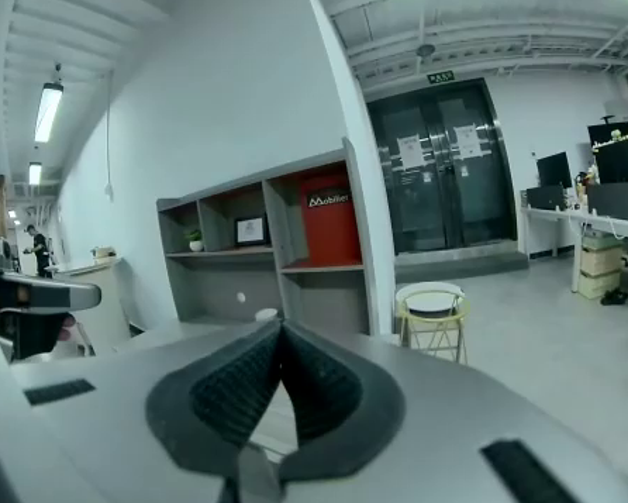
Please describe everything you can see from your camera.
My dark gripper fingers are in the foreground, in front of a grey shelf unit holding a small potted plant, a framed picture and a large red item. To the right are dark double doors with papers stuck on them, a yellow-framed seat and desks with monitors. On the far left, a person stands in the background under ceiling lights.

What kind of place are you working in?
An indoor office or workshop space

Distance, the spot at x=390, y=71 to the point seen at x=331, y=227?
Approximately 119 inches.

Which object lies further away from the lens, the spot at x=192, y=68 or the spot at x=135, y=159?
The spot at x=135, y=159.

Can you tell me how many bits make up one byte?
Eight bits

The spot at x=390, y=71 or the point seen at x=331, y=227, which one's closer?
The point seen at x=331, y=227.

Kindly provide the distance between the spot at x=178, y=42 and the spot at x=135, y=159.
Approximately 33 inches.

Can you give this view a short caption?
A robot gripper points toward a grey shelf unit in a white-walled room.

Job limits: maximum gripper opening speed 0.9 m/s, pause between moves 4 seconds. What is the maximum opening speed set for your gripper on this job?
The maximum gripper opening speed is 0.9 m/s.

